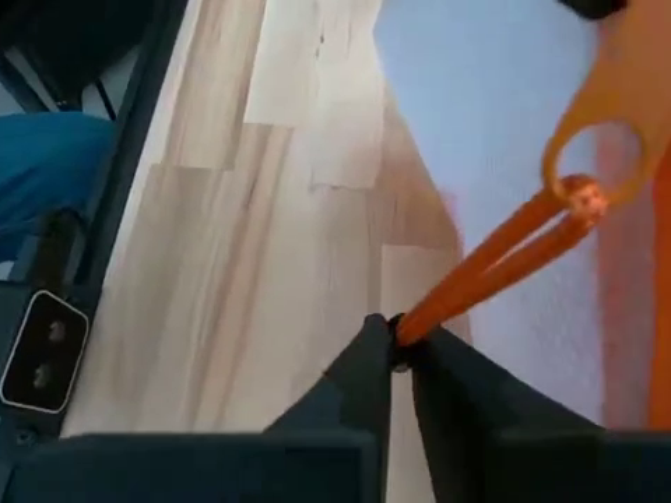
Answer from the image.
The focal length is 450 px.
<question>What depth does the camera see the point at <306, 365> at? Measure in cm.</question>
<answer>22.2cm</answer>
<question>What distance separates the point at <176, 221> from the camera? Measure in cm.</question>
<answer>24.8cm</answer>
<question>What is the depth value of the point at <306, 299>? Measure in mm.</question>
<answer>236mm</answer>
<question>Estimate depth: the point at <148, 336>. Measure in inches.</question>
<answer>8.7in</answer>
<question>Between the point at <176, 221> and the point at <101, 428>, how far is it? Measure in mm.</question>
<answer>107mm</answer>
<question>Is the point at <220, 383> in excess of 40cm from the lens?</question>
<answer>no</answer>
